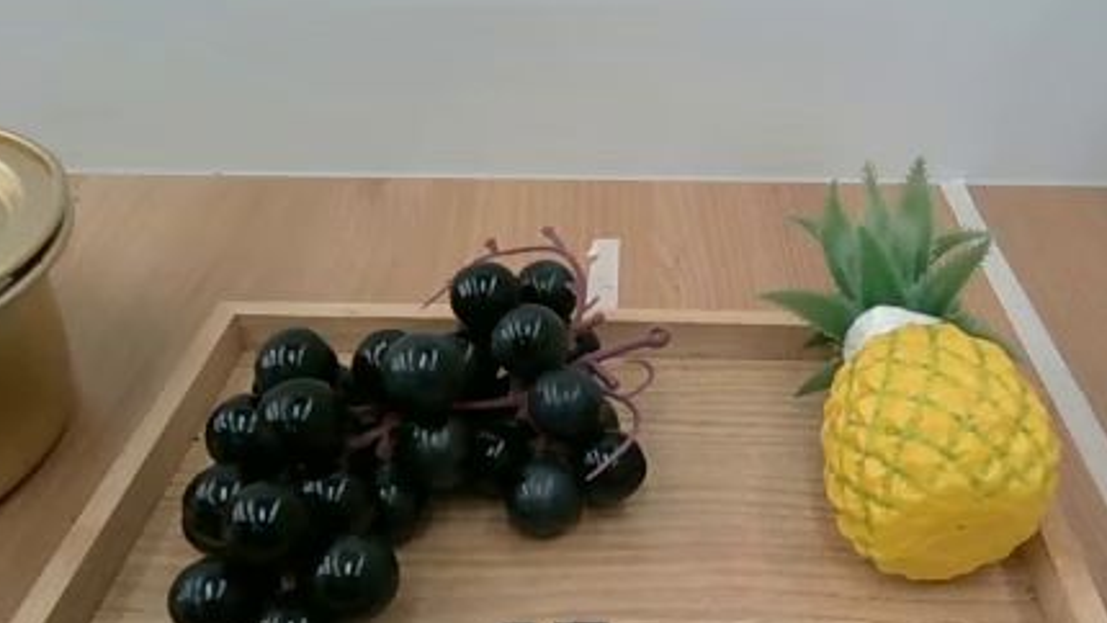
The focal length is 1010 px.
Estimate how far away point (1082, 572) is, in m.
0.25
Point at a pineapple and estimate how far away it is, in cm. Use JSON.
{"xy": [943, 449], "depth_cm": 23.3}
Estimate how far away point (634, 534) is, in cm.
27.9
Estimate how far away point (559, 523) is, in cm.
27.0
